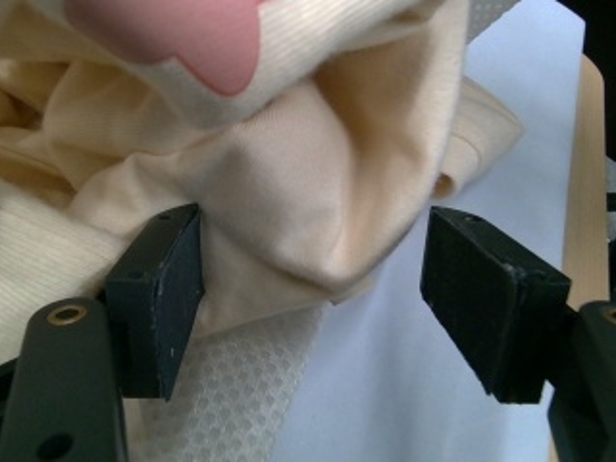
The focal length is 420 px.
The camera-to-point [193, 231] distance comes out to 9 centimetres.
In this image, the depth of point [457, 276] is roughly 9 centimetres.
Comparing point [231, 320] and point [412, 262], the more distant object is point [412, 262].
